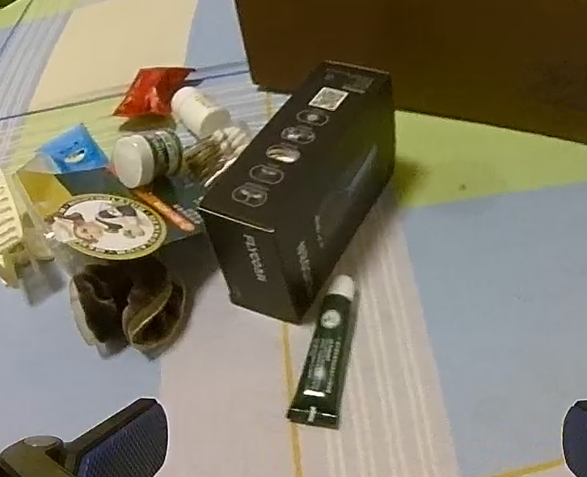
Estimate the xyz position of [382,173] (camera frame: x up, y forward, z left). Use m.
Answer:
(0.040, 0.366, -0.054)

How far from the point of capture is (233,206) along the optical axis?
27.9 centimetres

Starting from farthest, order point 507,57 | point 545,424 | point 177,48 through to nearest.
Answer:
1. point 177,48
2. point 507,57
3. point 545,424

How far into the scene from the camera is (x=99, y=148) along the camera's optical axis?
0.43m

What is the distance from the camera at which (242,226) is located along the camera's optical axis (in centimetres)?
27.7

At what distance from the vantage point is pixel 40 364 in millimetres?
331

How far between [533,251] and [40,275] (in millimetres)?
308

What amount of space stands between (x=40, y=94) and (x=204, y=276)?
276 mm

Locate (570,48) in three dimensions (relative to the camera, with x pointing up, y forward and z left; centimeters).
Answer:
(11.8, 33.1, -16.7)

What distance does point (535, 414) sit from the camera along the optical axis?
0.28 meters

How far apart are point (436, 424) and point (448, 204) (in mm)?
143

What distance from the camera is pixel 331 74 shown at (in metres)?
0.33

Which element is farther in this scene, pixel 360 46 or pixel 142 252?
pixel 360 46

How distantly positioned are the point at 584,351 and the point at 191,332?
21.5 centimetres

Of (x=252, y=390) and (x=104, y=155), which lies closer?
(x=252, y=390)

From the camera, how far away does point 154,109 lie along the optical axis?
1.418 feet

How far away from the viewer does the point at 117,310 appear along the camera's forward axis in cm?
31.8

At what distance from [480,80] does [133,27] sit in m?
0.34

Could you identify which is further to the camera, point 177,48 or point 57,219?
point 177,48

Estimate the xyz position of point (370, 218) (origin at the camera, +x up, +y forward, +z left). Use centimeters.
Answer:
(1.2, 36.6, -4.7)

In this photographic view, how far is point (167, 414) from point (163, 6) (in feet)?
1.37

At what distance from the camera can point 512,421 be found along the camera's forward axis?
0.902ft

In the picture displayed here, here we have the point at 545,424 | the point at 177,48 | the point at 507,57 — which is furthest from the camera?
the point at 177,48
